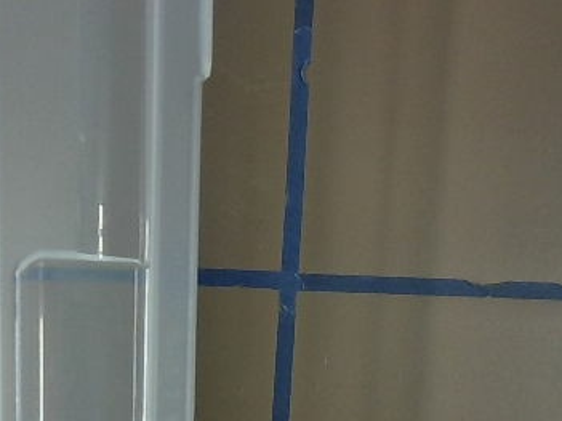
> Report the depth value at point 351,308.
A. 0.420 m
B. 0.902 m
A
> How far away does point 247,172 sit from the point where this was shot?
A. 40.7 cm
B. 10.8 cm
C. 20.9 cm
A
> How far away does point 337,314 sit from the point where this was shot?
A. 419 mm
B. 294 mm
A
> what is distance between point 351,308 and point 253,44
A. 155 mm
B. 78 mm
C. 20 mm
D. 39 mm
A
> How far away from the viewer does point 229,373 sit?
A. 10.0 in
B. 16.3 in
B
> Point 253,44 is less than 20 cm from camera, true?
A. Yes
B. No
B
